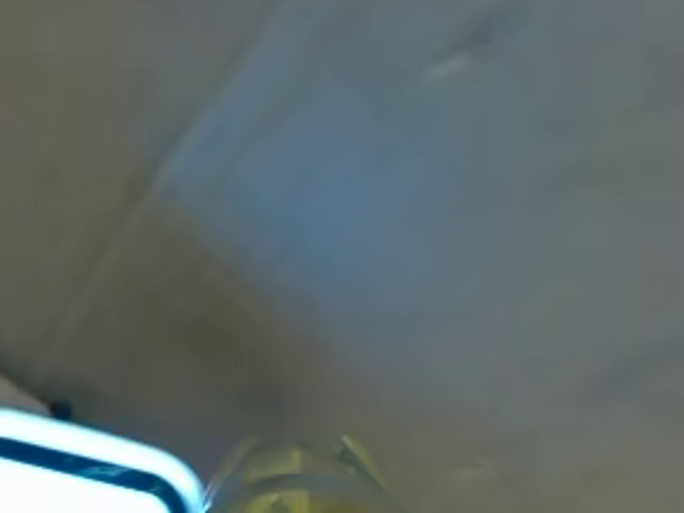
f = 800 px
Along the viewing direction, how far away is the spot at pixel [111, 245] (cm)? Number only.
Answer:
27.3
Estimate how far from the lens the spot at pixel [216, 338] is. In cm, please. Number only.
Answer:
28.2
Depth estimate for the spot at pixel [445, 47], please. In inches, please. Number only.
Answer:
7.8
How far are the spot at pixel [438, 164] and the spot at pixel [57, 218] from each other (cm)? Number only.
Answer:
13.7
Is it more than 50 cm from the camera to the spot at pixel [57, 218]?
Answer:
nope
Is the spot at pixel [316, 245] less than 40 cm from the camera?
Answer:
yep
